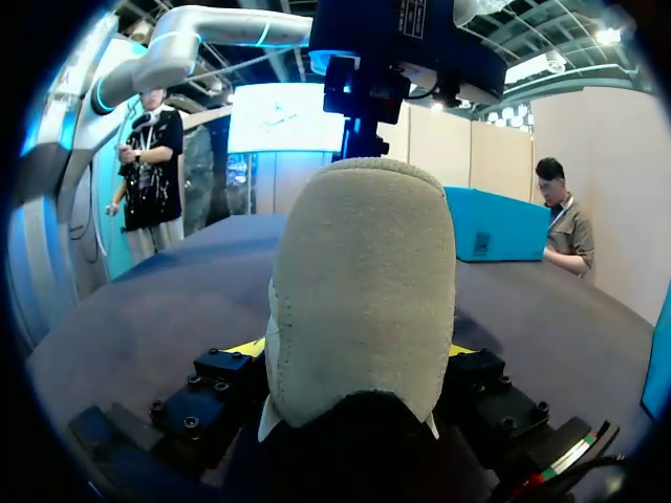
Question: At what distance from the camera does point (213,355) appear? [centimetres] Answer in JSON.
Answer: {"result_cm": 8}

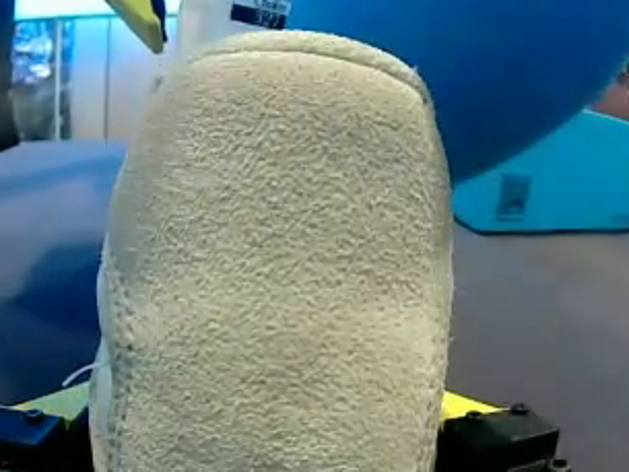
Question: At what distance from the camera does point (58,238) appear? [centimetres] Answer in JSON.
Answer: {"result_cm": 30}

